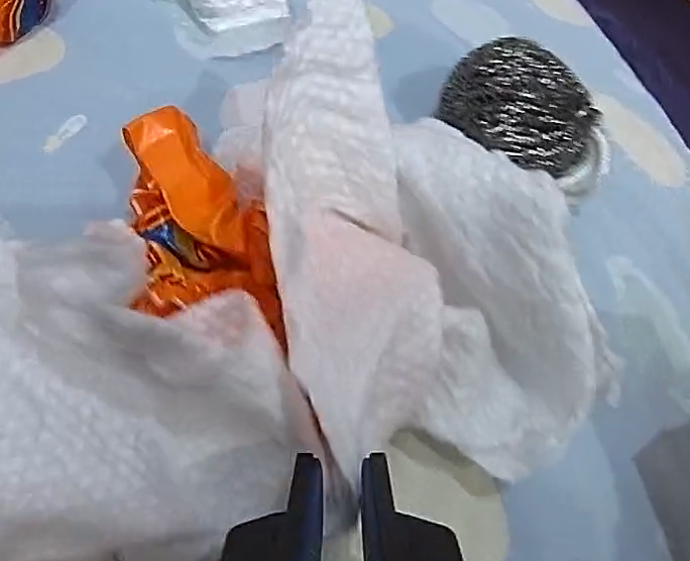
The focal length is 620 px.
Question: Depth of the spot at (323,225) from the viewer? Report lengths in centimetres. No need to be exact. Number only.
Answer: 13

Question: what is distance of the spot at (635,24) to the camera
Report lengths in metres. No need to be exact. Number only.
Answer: 0.55

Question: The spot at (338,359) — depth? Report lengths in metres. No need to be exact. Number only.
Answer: 0.13

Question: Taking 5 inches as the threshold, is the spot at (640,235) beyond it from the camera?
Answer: yes

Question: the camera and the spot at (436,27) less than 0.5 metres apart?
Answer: yes

